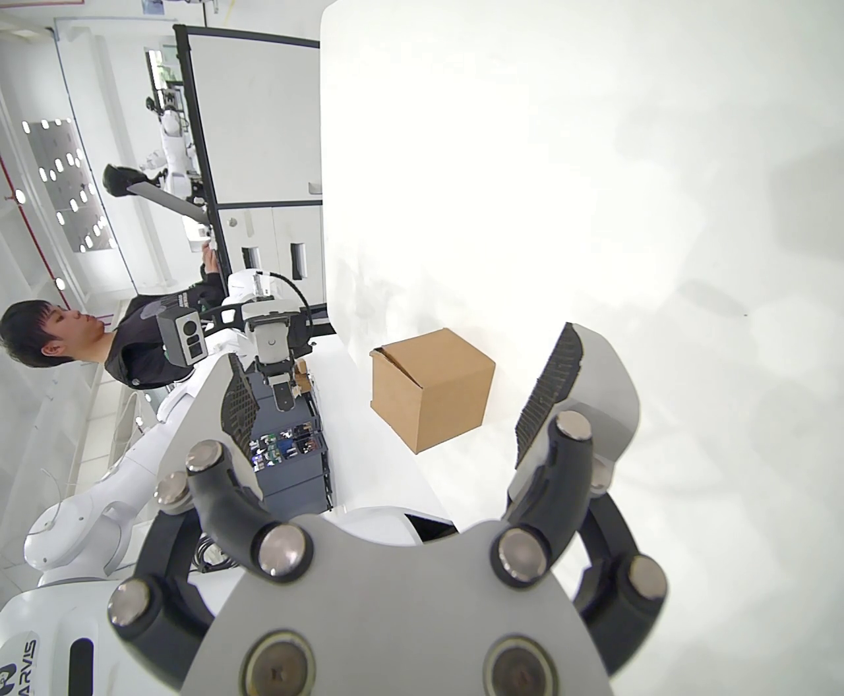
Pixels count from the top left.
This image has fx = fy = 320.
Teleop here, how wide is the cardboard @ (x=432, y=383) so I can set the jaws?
The width of the cardboard @ (x=432, y=383) is 128 mm.

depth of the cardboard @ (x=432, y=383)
The cardboard @ (x=432, y=383) is at a depth of 266 mm.

